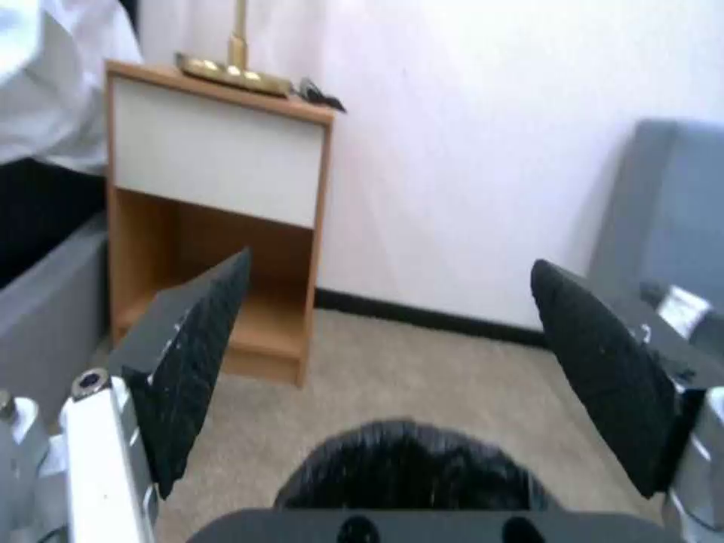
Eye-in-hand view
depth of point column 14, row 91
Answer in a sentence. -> Along the camera's viewing axis, point column 14, row 91 is 41.6 cm out.
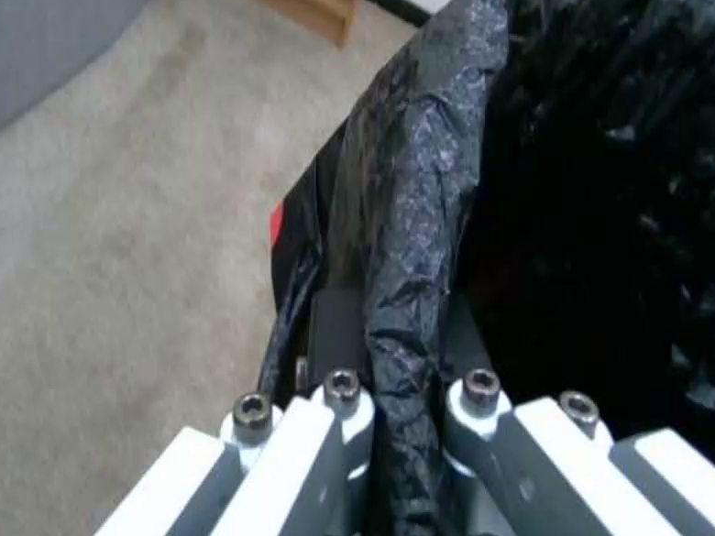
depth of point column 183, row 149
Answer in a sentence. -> Along the camera's viewing axis, point column 183, row 149 is 69.2 cm out.
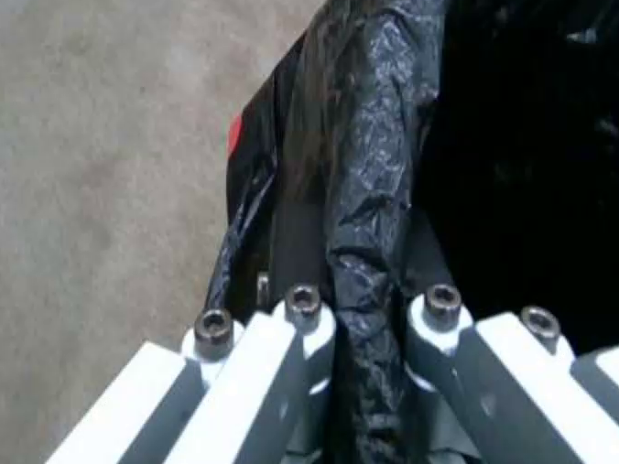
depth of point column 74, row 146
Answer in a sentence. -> Along the camera's viewing axis, point column 74, row 146 is 53.9 cm out.
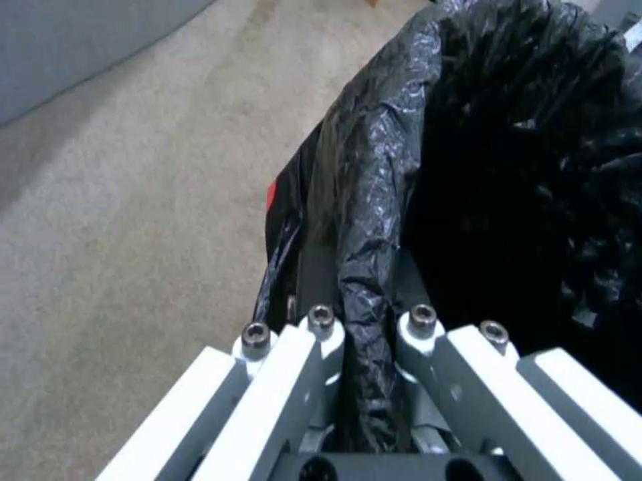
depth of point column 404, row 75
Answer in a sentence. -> Along the camera's viewing axis, point column 404, row 75 is 12.7 cm out.
